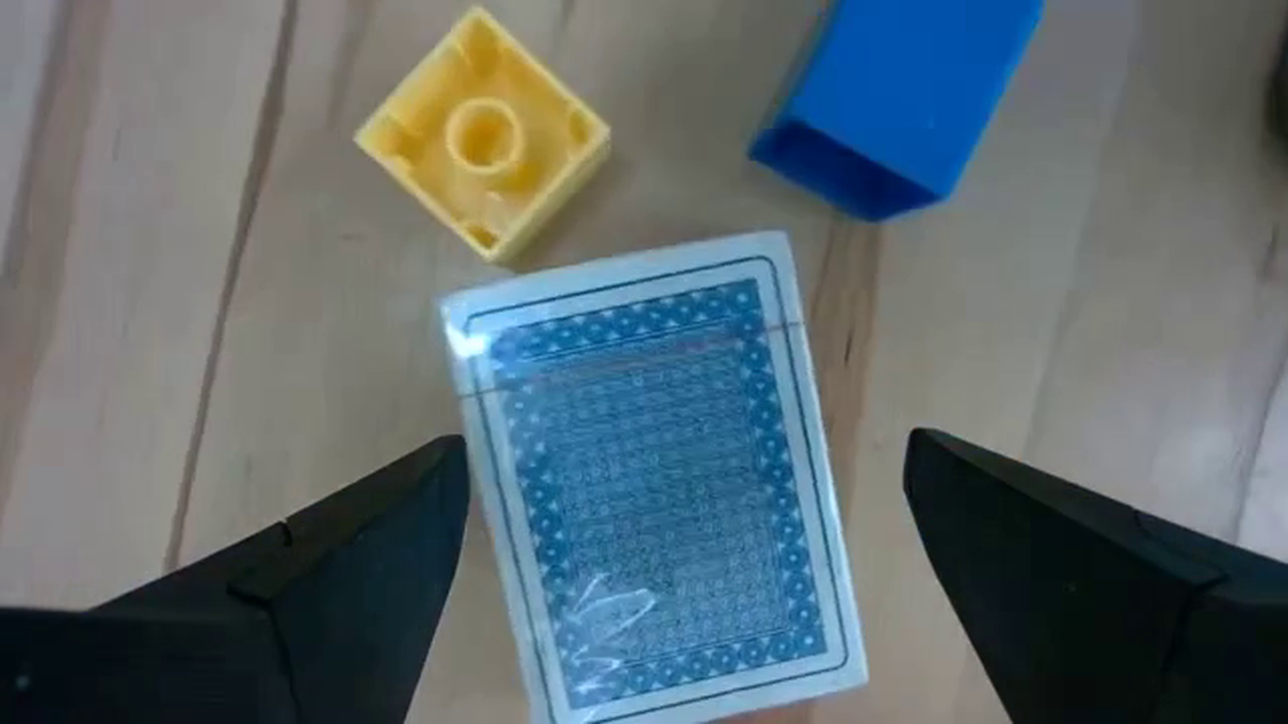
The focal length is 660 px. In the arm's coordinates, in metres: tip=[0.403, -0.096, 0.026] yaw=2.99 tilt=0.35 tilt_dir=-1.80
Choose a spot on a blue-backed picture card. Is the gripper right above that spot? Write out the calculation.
Blue-backed picture card: pixel (645, 473)
Where the gripper would land: (700, 462)
Error right in the image: about -0.009 m
Error up in the image: about -0.002 m
Image right, in the arm's axes = (cos(yaw), sin(yaw)) = (cos(2.99), sin(2.99)) = (-0.989, 0.151)
Image up, in the arm's axes = (-sin(yaw), cos(yaw)) = (-0.151, -0.989)
Move = error right * image right + error up * image up = -0.009 * (-0.989, 0.151) + (-0.002) * (-0.151, -0.989) = (0.009, 0.001) m
New position = tip + move = (0.403, -0.096) + (0.009, 0.001) = (0.412, -0.095) m
Length of the move = sqrt(0.009^2 + 0.001^2) = 0.009 m
Lined up (within 0.02 m)? 0.009 < 0.02, so yes
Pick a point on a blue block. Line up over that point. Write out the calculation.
Blue block: pixel (908, 101)
Where the gripper would land: (700, 462)
Error right in the image: about 0.035 m
Error up in the image: about 0.062 m
Image right, in the arm's axes = (cos(yaw), sin(yaw)) = (cos(2.99), sin(2.99)) = (-0.989, 0.151)
Image up, in the arm's axes = (-sin(yaw), cos(yaw)) = (-0.151, -0.989)
Move = error right * image right + error up * image up = 0.035 * (-0.989, 0.151) + 0.062 * (-0.151, -0.989) = (-0.044, -0.056) m
New position = tip + move = (0.403, -0.096) + (-0.044, -0.056) = (0.359, -0.152) m
Length of the move = sqrt((-0.044)^2 + (-0.056)^2) = 0.071 m
Lined up before moving (within 0.02 m)? 0.071 >= 0.02, so no
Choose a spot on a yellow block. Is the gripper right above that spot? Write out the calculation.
Yellow block: pixel (484, 131)
Where the gripper would land: (700, 462)
Error right in the image: about -0.038 m
Error up in the image: about 0.058 m
Image right, in the arm's axes = (cos(yaw), sin(yaw)) = (cos(2.99), sin(2.99)) = (-0.989, 0.151)
Image up, in the arm's axes = (-sin(yaw), cos(yaw)) = (-0.151, -0.989)
Move = error right * image right + error up * image up = -0.038 * (-0.989, 0.151) + 0.058 * (-0.151, -0.989) = (0.029, -0.063) m
New position = tip + move = (0.403, -0.096) + (0.029, -0.063) = (0.432, -0.159) m
Length of the move = sqrt(0.029^2 + (-0.063)^2) = 0.069 m
Lined up (within 0.02 m)? 0.069 >= 0.02, so no
